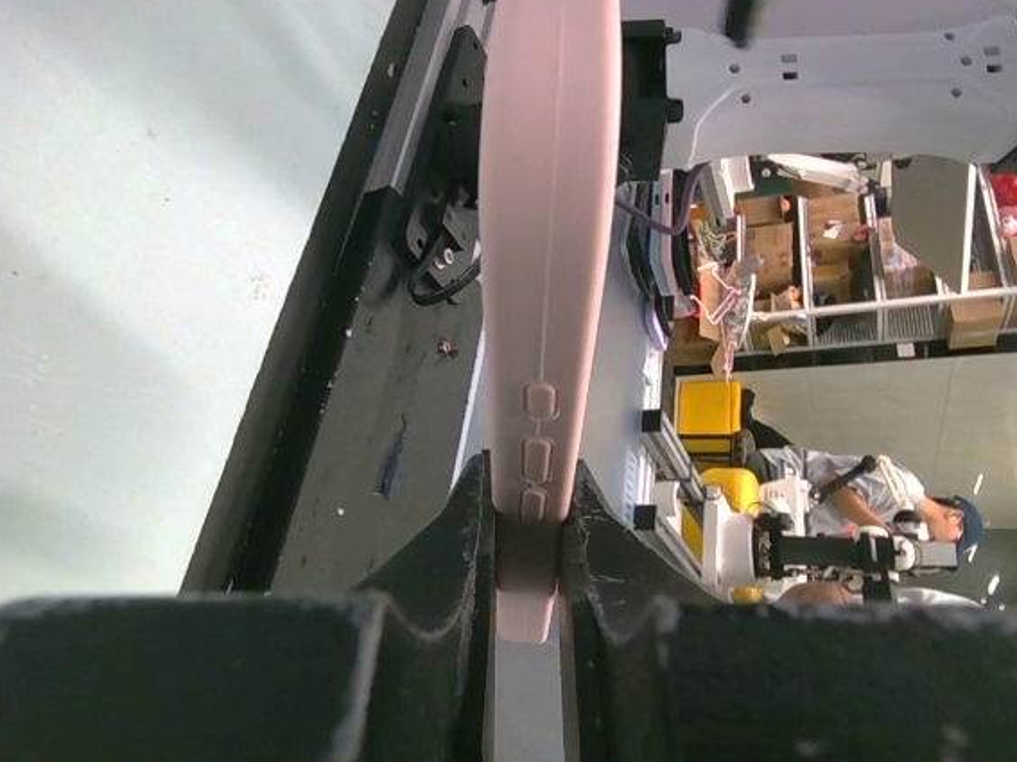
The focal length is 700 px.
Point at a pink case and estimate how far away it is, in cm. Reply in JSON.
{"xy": [551, 126], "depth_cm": 6.2}
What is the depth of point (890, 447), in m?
4.743
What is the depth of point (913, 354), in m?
4.392
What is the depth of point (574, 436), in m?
0.092
